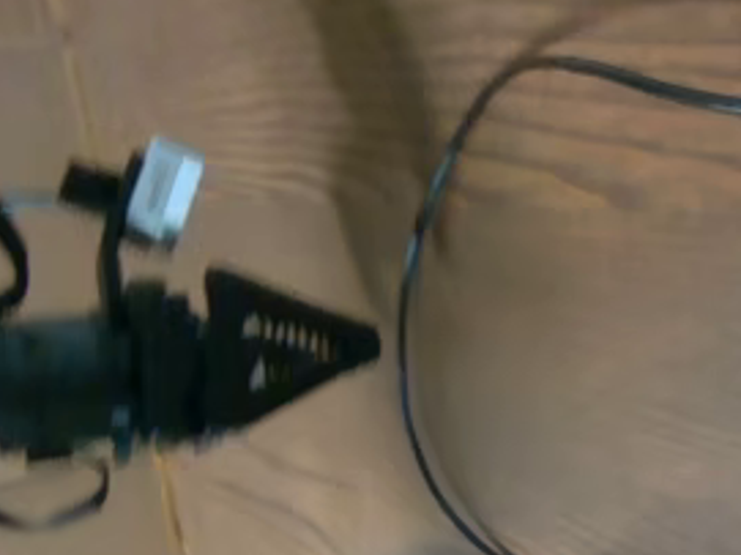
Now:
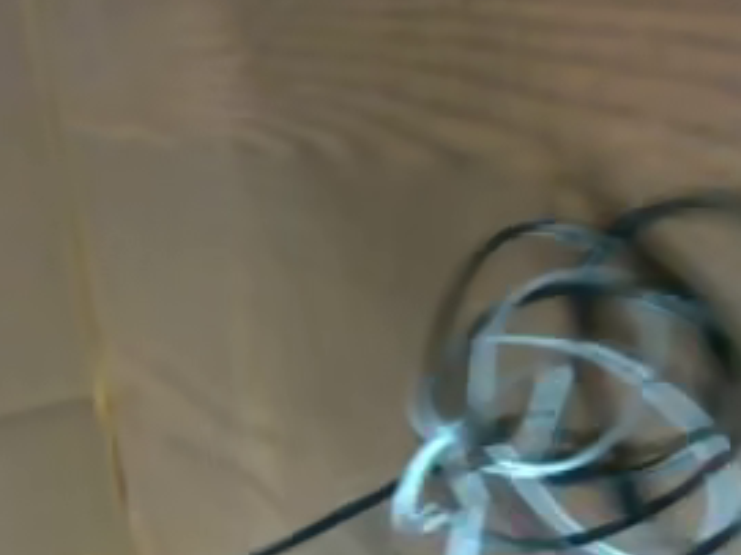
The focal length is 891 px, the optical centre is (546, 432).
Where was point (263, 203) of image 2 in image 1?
[305, 253]
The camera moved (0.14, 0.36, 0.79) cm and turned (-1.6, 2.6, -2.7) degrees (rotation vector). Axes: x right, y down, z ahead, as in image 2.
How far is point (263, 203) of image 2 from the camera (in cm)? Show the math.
Same point in image 1: (305, 253)
Lens distortion: small
Without the rotation = (305, 253) rotated by (1.6, -2.6, 2.7) degrees = (269, 212)
Shift in y = 212 - 203 = 9 px, too small to triangulate
Depth ~ 52.3 cm
